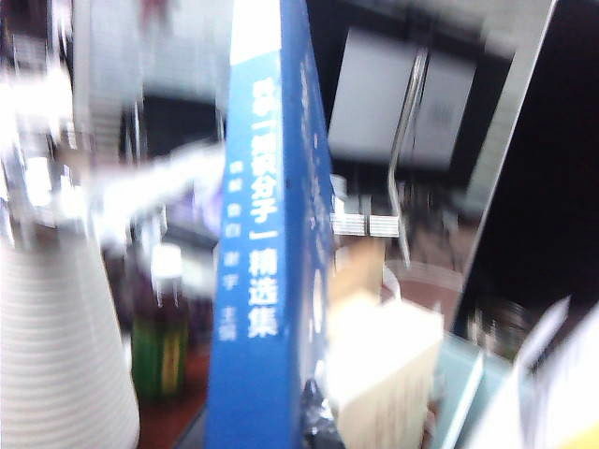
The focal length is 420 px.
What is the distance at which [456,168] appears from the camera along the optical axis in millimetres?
1192

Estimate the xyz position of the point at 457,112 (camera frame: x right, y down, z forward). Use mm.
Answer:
(398, -289, 1117)

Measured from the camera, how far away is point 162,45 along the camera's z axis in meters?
2.27

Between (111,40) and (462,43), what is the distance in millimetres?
1811

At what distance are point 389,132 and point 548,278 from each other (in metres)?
0.55

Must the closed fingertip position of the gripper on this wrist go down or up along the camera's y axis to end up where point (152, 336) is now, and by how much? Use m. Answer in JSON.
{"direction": "down", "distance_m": 0.079}

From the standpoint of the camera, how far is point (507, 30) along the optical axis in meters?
1.73

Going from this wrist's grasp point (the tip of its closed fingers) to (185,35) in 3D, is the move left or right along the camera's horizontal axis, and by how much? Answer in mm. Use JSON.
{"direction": "left", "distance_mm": 632}

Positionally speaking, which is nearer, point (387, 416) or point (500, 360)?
point (387, 416)

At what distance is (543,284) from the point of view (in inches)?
22.58

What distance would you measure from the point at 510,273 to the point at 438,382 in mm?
211

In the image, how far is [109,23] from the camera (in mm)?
2123

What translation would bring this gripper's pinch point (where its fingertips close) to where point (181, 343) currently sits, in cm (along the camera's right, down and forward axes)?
(-12.7, 9.6, 37.4)

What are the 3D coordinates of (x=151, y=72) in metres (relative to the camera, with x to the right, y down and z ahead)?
(-0.823, -0.807, 2.290)

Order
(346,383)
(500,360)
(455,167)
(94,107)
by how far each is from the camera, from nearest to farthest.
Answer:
(346,383) → (500,360) → (455,167) → (94,107)

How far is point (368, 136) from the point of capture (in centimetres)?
100.3

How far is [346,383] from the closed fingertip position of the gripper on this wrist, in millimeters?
191

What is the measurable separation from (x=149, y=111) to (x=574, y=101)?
2.23 meters

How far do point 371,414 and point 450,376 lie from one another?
6.21 inches

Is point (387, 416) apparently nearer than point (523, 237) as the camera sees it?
Yes

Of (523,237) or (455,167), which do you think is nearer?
(523,237)

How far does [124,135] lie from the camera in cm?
230.6

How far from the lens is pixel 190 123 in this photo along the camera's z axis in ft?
8.03

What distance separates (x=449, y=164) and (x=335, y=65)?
1.462 ft

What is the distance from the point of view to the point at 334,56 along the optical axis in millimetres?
929

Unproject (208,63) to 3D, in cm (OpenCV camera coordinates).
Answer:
(-54.4, -90.2, 240.6)

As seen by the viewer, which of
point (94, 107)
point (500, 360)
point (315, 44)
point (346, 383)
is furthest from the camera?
point (94, 107)
